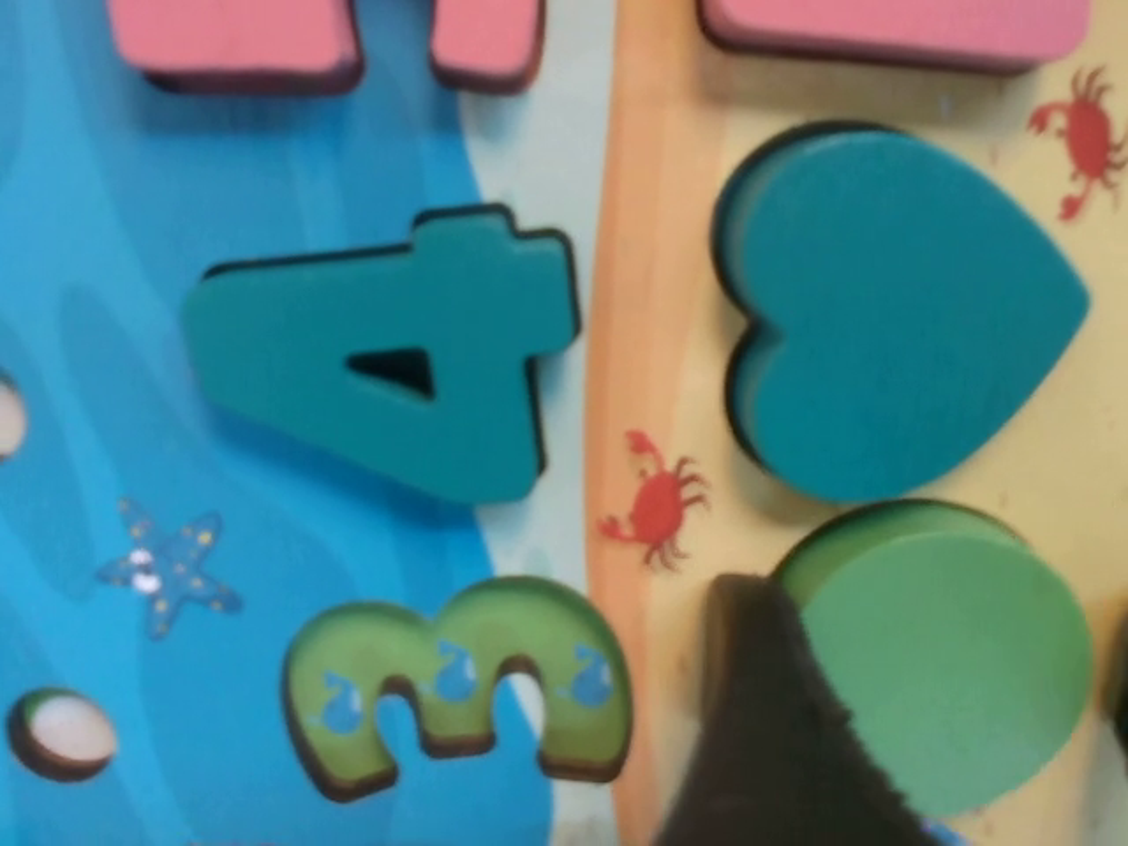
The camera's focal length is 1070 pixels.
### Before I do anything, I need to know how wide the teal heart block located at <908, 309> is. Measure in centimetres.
3.6 cm

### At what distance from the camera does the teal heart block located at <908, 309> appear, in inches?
4.0 in

